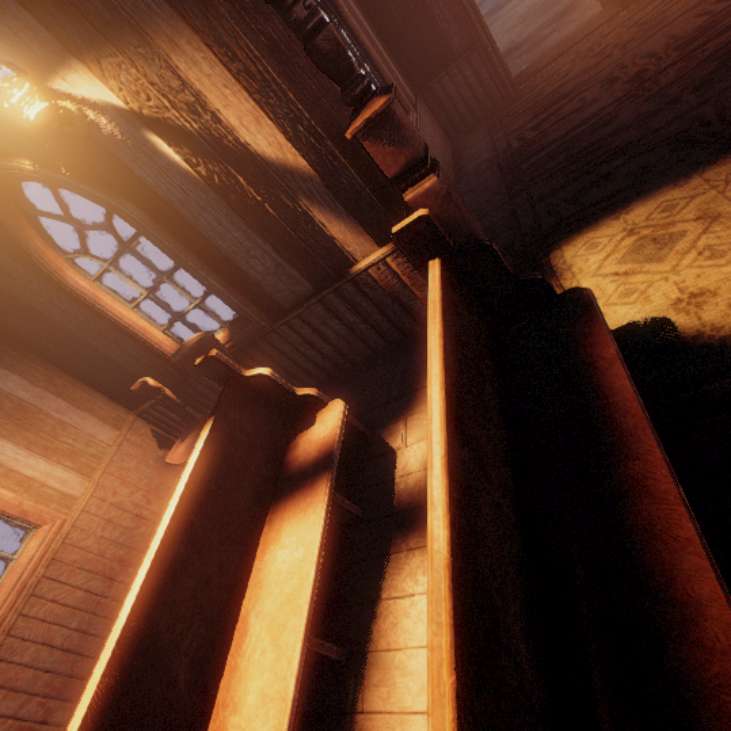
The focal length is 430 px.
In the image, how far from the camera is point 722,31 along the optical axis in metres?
3.53

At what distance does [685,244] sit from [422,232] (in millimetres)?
1683

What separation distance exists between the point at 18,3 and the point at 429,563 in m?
3.59

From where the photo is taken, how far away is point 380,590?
2.56m

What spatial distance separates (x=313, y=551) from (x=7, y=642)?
3.25m

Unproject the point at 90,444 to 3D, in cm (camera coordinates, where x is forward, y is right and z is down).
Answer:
(480, -296, 84)

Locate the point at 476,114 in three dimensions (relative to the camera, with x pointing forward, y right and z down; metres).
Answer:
(6.06, 1.60, -3.61)

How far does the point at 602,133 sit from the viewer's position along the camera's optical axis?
378 centimetres

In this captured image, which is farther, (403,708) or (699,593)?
(403,708)

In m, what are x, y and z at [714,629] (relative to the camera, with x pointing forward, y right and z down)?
(1.17, 0.94, 0.71)

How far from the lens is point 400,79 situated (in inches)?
218

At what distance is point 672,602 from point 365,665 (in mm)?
1670

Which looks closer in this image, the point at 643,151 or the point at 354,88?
the point at 354,88

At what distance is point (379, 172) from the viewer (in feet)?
11.0

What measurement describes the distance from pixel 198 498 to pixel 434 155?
4523mm

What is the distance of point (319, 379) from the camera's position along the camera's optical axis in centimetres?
445

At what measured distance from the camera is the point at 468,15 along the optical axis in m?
5.23

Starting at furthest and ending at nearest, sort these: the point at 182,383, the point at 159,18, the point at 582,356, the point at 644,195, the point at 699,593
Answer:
the point at 182,383 → the point at 644,195 → the point at 159,18 → the point at 582,356 → the point at 699,593

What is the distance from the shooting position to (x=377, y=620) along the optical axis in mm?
2462

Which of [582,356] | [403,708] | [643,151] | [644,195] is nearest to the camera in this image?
[582,356]

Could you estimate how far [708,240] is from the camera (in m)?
2.43

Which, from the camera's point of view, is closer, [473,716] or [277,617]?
[473,716]

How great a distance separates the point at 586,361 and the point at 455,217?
1621 millimetres
